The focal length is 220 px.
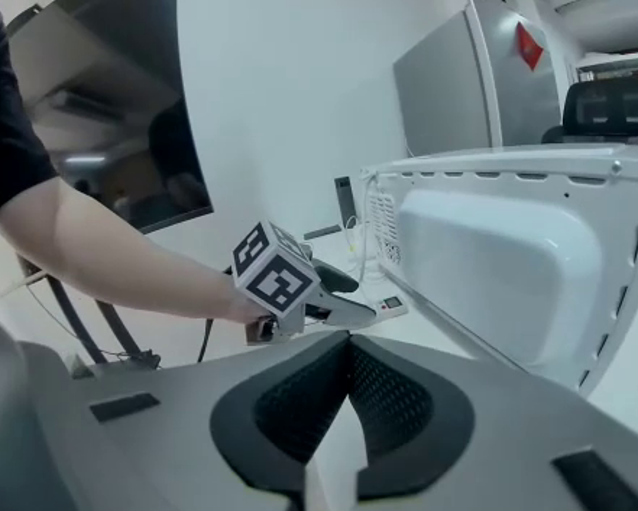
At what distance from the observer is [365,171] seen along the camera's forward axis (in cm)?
39.5

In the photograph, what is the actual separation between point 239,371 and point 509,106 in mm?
818

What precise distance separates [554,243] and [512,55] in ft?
2.544

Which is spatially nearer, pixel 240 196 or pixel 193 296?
pixel 193 296

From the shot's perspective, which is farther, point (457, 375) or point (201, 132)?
point (201, 132)

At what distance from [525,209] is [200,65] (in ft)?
3.727

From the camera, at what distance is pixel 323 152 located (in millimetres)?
883

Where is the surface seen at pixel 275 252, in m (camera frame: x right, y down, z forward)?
(-0.043, -0.003, 0.217)

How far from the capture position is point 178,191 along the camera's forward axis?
377 mm

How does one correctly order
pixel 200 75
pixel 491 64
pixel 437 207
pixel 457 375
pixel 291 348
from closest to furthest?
pixel 457 375 < pixel 291 348 < pixel 437 207 < pixel 491 64 < pixel 200 75

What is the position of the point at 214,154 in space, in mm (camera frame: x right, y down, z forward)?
(-439, -400, 813)

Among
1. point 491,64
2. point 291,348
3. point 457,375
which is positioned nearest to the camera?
point 457,375

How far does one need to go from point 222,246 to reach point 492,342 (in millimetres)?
970

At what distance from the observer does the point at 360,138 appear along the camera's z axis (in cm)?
88.5

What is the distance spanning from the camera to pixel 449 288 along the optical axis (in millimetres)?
252

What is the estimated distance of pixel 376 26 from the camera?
2.259ft

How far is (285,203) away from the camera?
3.049 ft

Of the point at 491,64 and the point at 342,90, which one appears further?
the point at 342,90

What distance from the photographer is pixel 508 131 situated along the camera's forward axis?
0.428m

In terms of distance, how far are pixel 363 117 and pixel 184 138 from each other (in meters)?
0.793

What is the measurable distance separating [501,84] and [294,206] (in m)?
0.881

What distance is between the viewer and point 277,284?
9.07 inches

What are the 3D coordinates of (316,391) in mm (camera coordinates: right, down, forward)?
(-3, 58, 88)
